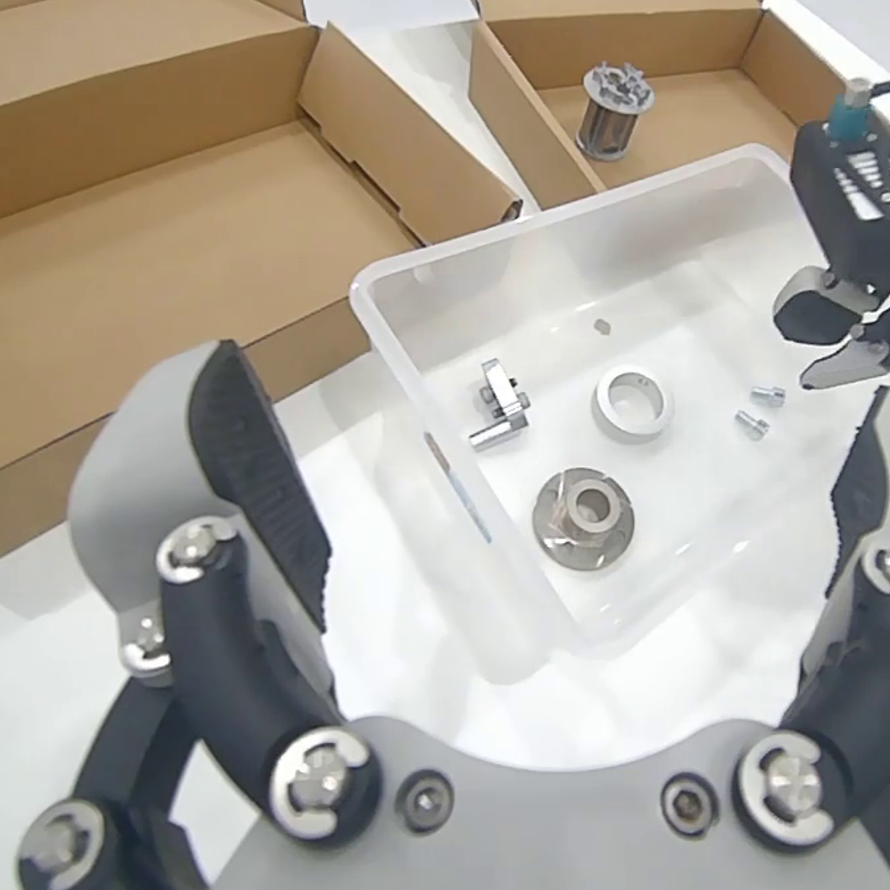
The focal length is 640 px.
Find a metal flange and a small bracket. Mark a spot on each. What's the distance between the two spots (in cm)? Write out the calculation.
Metal flange: at (583, 518), depth ≈ 34.6 cm
Small bracket: at (498, 407), depth ≈ 37.3 cm
Gap across the image ≈ 7.6 cm
Depth gap = 37.3 - 34.6 = 2.7 cm
Distance = √(gap across the image² + depth gap²) = √(7.6² + 2.7²) = 8.1 cm
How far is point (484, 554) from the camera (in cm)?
33.5
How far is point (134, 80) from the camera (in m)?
0.392
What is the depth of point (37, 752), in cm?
25.2
